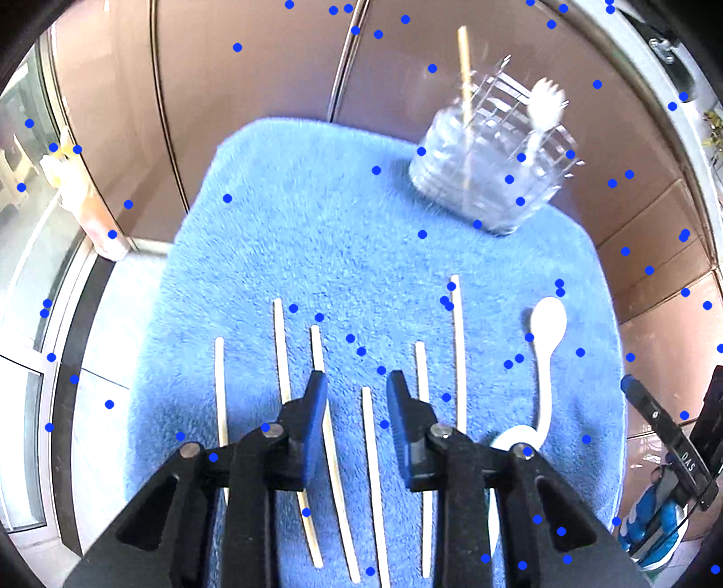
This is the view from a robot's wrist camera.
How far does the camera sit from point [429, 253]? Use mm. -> About 240 mm
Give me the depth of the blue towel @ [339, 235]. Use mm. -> About 224 mm
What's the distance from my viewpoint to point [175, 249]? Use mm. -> About 186 mm
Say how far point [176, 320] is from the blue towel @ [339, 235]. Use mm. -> About 144 mm
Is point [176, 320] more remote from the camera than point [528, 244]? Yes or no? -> No
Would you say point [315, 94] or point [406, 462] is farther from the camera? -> Point [315, 94]
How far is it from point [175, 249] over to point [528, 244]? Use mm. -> About 373 mm
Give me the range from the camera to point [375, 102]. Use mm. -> About 265 mm
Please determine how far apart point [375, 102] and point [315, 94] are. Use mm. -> About 72 mm
